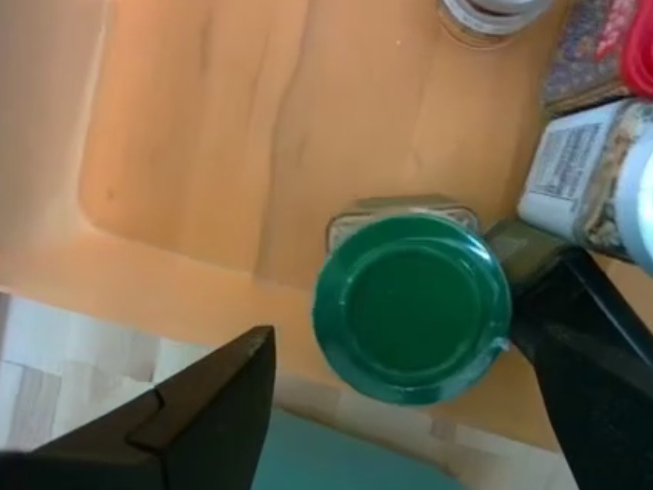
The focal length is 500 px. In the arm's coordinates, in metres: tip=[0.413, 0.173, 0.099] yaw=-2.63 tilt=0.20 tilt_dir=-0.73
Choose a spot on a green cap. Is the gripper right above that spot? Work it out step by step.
Green cap: at (413, 299)
Where the gripper would land: (407, 344)
Offset right in the image ≈ 0.001 m
Offset up in the image ≈ 0.011 m
Image right, in the arm's axes = (cos(yaw), sin(yaw)) = (cos(-2.63), sin(-2.63)) = (-0.872, -0.490)
Image up, in the arm's axes = (-sin(yaw), cos(yaw)) = (0.490, -0.872)
Move = offset right * image right + offset up * image up = 0.001 * (-0.872, -0.490) + 0.011 * (0.490, -0.872) = (0.005, -0.010) m
Target = tip + move = (0.413, 0.173) + (0.005, -0.010) = (0.418, 0.163) m
Distance to move = sqrt(0.005^2 + (-0.010)^2) = 0.011 m
Lined up (within 0.02 m)? 0.011 < 0.02, so yes
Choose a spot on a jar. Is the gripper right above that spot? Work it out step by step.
Jar: at (488, 5)
Where the gripper would land: (407, 344)
Offset right in the image ≈ 0.026 m
Offset up in the image ≈ 0.092 m
Image right, in the arm's axes = (cos(yaw), sin(yaw)) = (cos(-2.63), sin(-2.63)) = (-0.872, -0.490)
Image up, in the arm's axes = (-sin(yaw), cos(yaw)) = (0.490, -0.872)
Move = offset right * image right + offset up * image up = 0.026 * (-0.872, -0.490) + 0.092 * (0.490, -0.872) = (0.022, -0.093) m
Target = tip + move = (0.413, 0.173) + (0.022, -0.093) = (0.435, 0.080) m
Distance to move = sqrt(0.022^2 + (-0.093)^2) = 0.096 m
Lined up (within 0.02 m)? 0.096 >= 0.02, so no
